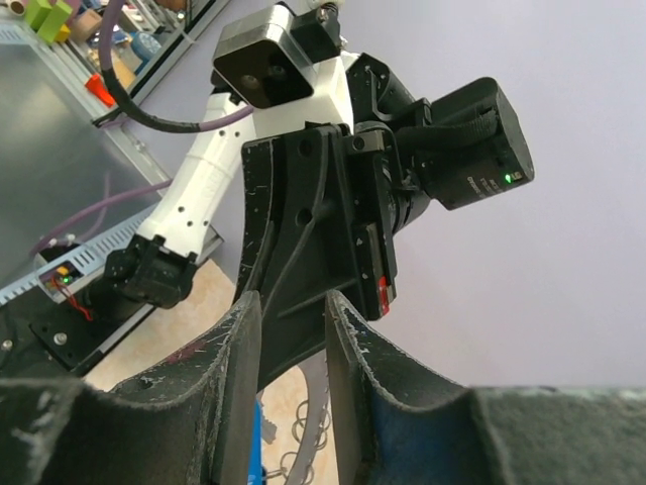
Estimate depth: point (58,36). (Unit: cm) roughly 76.7 cm
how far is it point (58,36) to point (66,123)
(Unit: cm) roughly 21.0 cm
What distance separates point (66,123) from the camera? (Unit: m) roughly 0.684 m
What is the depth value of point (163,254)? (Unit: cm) roughly 47.6 cm
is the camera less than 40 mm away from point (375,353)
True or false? false
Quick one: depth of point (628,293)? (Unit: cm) roughly 71.4 cm
